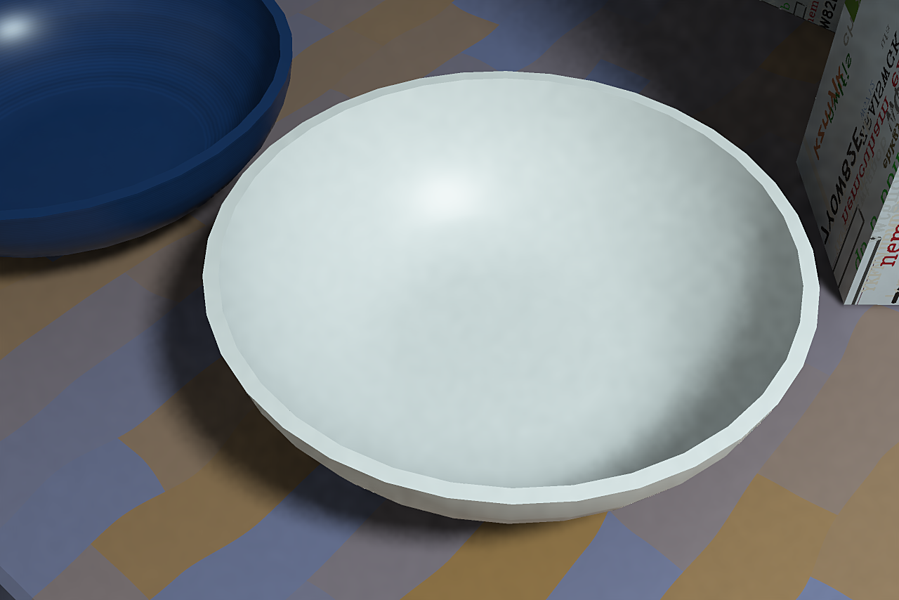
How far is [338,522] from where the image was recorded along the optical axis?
0.666ft

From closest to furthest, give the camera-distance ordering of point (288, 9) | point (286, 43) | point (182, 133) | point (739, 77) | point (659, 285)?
point (659, 285) → point (286, 43) → point (182, 133) → point (739, 77) → point (288, 9)

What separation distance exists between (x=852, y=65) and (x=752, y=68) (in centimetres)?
7.3

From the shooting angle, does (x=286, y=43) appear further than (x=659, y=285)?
Yes

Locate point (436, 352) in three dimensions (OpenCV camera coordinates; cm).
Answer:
(-0.3, 1.1, 22.8)

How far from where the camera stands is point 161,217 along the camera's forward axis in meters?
0.23

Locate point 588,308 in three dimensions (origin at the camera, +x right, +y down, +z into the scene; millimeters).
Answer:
(31, 2, 237)

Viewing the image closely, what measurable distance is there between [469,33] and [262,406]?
0.589 feet

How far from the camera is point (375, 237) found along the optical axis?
244 millimetres

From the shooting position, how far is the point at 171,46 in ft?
0.97

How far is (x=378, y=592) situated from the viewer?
19.3 cm

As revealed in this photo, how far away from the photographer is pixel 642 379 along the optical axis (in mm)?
222

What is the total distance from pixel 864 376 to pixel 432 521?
101mm

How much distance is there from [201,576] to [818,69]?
227 millimetres

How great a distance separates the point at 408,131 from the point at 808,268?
0.318 feet

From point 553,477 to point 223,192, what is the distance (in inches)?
4.77

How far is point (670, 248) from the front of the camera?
237 millimetres

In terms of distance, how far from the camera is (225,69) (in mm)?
287

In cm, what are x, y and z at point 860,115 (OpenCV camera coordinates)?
(9.2, -4.1, 23.3)

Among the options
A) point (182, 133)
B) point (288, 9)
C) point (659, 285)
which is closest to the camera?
point (659, 285)

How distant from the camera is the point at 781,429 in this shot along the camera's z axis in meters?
0.22

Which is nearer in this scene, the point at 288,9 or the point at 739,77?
the point at 739,77
